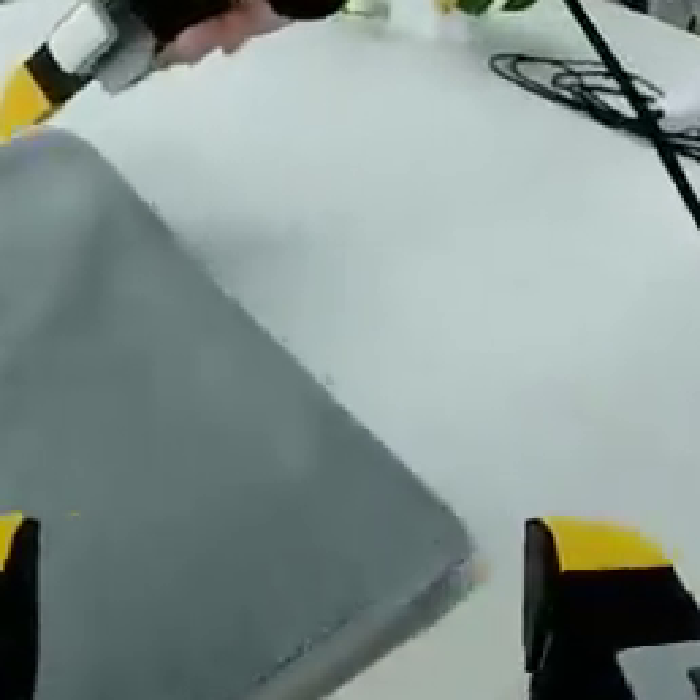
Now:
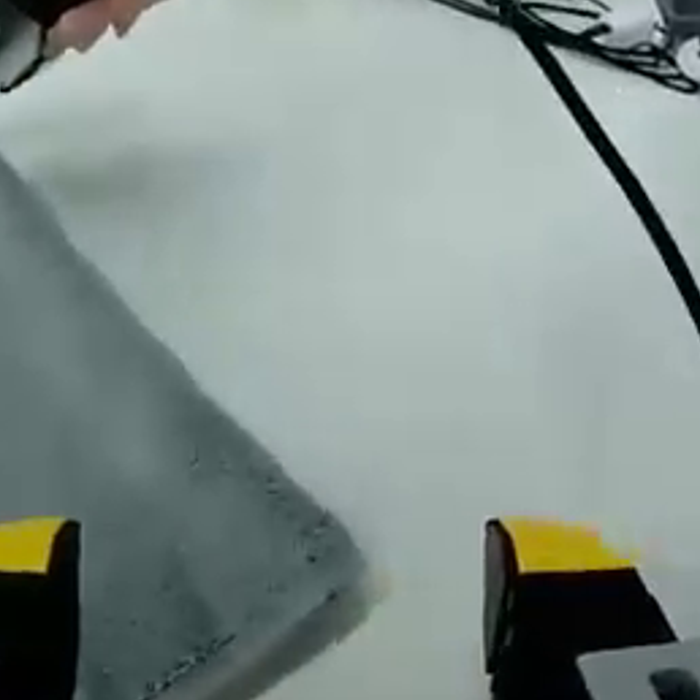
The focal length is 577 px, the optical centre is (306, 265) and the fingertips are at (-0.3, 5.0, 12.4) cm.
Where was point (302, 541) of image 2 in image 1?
[426, 528]
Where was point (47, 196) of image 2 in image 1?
[162, 216]
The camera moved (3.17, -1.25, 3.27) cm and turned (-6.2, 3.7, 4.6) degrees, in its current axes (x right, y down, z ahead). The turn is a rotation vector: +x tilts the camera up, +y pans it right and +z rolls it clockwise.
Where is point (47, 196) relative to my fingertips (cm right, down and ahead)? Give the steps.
Same point in image 1: (162, 216)
Lens distortion: too large to triangulate
Estimated depth ≈ 25.2 cm
Right of the camera ≈ -12.3 cm
Down from the camera ≈ -3.3 cm
From the fingertips = (right, down, depth) - fingertips = (-12.3, -3.3, 25.2) - (-0.3, 5.0, 12.4) = (-12.0, -8.3, 12.8) cm
Between the fingers? no
